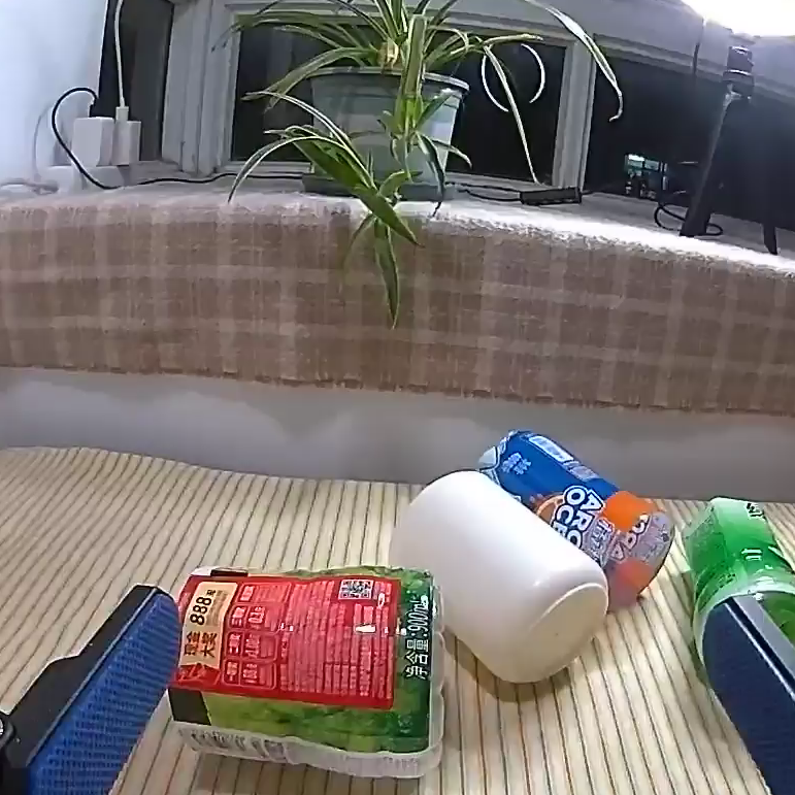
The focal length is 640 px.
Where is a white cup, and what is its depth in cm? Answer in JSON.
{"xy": [523, 595], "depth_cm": 26.4}
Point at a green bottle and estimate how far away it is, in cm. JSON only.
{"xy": [734, 558], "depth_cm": 31.2}
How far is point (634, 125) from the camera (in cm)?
113.0
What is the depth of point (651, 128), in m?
1.135
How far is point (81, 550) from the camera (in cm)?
33.9
